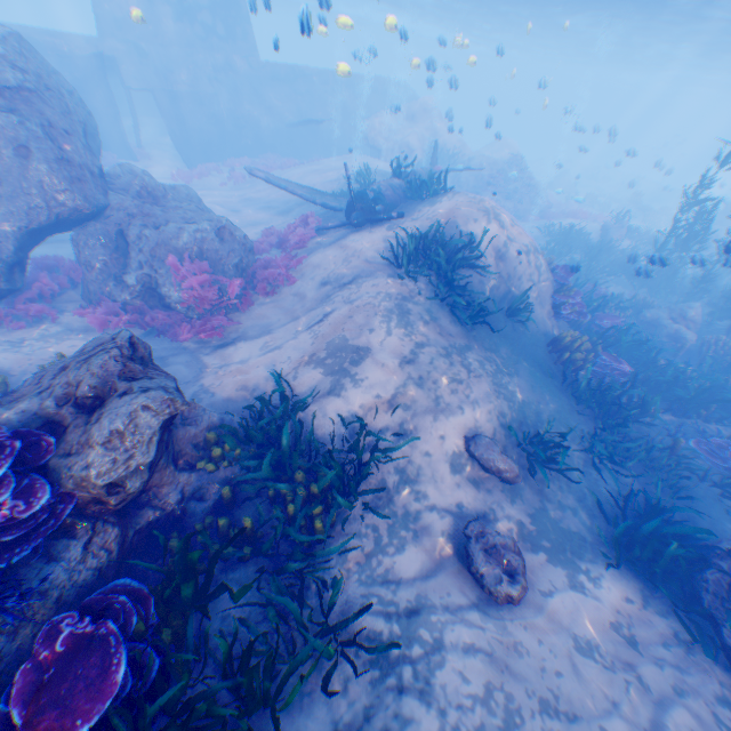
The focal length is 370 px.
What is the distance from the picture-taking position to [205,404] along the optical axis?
26.6 feet

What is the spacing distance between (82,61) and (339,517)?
95.2 feet

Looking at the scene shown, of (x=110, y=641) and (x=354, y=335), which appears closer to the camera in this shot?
(x=110, y=641)

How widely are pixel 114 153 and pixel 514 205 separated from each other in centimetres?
2664

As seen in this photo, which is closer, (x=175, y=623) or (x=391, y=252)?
(x=175, y=623)

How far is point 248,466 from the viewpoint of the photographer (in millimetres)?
6414

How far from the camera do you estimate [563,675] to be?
470 cm

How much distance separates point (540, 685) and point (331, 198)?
53.9 feet

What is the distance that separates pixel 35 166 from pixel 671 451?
17424 mm

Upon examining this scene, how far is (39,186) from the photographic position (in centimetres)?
931

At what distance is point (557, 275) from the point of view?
13.1 metres

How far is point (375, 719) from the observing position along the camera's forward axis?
388 centimetres

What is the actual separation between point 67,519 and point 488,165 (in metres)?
30.8

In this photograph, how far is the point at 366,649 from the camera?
14.4ft

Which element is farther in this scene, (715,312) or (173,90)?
(173,90)

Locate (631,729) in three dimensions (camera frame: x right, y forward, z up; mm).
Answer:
(3130, 4309, -4288)

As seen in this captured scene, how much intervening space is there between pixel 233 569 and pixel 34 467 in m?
2.85

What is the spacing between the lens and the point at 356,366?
7777 millimetres

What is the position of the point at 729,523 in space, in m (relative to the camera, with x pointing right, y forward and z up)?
(7.77, 7.81, -3.38)

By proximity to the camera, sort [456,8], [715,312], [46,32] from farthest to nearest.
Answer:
[456,8] → [46,32] → [715,312]

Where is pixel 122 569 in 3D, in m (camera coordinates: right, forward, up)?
(-3.24, 4.88, -2.72)

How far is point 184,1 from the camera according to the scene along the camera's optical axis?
2394cm

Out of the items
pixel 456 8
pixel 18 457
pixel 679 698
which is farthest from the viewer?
pixel 456 8
